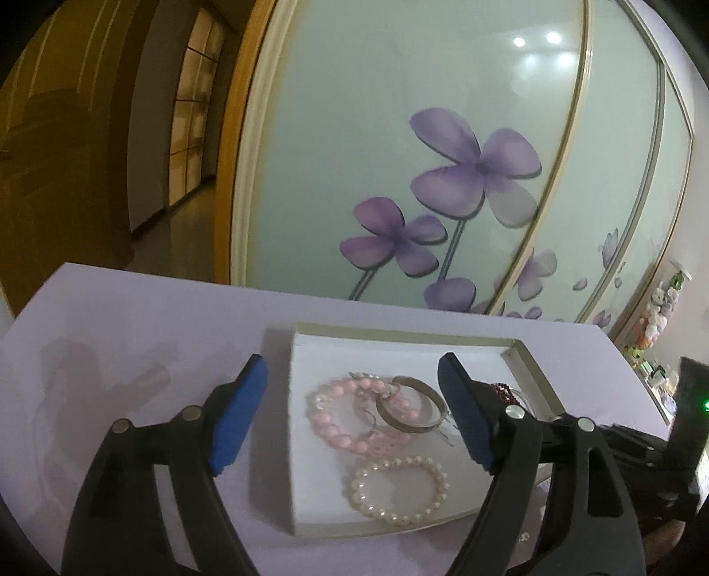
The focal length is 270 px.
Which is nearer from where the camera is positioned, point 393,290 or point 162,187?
point 393,290

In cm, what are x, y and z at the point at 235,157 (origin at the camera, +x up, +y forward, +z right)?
(27.9, 48.4, -24.8)

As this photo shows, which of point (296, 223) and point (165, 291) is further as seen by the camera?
point (296, 223)

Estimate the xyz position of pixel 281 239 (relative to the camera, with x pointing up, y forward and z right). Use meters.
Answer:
(0.123, 0.634, -0.174)

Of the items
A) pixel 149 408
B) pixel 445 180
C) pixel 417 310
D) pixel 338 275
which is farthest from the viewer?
pixel 338 275

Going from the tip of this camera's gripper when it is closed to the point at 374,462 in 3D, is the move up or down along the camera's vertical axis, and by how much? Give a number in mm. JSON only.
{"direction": "down", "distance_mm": 97}

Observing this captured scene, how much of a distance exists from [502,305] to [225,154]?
100.4 centimetres

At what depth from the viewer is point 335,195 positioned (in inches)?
23.13

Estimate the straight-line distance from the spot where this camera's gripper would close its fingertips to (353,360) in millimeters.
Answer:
138

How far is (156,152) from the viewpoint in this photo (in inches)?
60.05

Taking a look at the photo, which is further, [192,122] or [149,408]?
[192,122]

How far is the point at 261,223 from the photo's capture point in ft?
1.971

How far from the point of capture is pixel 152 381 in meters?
0.179

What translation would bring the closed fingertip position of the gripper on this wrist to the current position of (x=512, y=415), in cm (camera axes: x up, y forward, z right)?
(-0.3, -6.4, 4.9)

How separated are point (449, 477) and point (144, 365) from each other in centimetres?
28.4

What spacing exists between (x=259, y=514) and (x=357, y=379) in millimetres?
148

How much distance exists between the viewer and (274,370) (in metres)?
0.234

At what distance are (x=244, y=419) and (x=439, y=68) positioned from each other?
2.176 feet

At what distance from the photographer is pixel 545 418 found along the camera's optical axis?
0.235m

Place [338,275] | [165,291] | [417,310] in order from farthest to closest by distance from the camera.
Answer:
1. [338,275]
2. [417,310]
3. [165,291]

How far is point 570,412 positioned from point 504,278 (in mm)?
624

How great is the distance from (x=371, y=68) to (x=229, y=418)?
614 mm

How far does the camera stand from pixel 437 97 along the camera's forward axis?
46.8 cm

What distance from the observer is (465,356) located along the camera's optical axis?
305 mm

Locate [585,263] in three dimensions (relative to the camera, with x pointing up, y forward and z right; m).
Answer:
(0.121, 0.874, 1.025)

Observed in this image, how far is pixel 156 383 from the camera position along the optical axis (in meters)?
0.180

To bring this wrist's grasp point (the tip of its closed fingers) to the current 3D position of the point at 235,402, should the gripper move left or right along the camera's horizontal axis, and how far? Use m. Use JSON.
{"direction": "left", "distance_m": 0.039}
